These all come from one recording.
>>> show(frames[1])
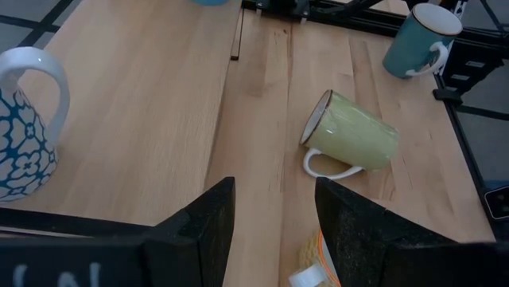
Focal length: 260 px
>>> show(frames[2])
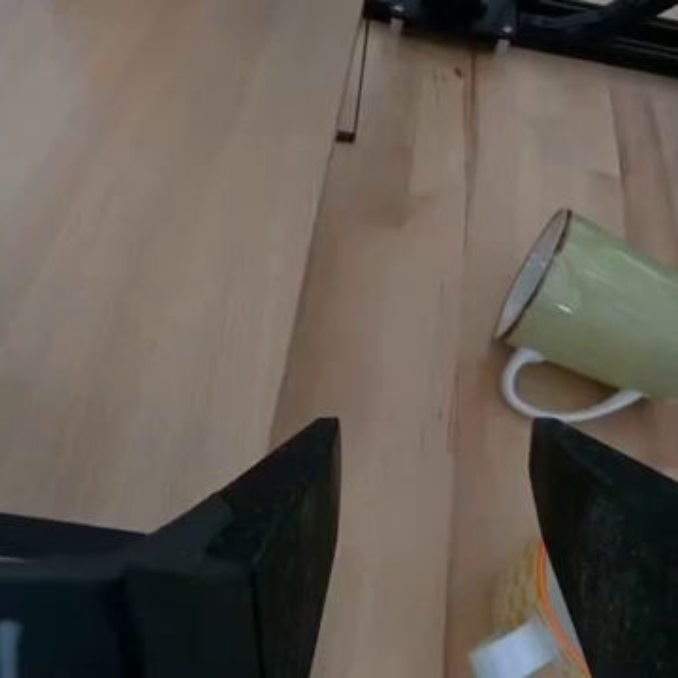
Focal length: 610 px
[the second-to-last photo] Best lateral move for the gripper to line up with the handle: left.
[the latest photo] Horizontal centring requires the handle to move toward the left.
